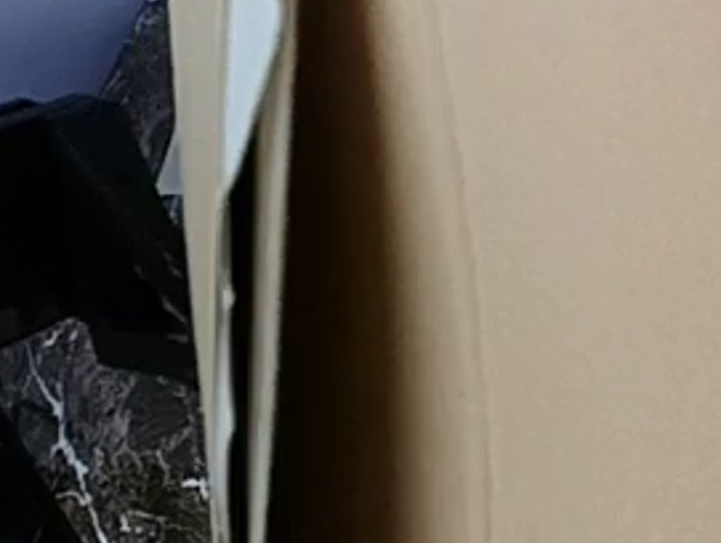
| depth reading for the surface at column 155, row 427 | 0.485 m |
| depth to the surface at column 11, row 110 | 0.212 m |
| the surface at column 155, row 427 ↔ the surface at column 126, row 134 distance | 0.310 m |
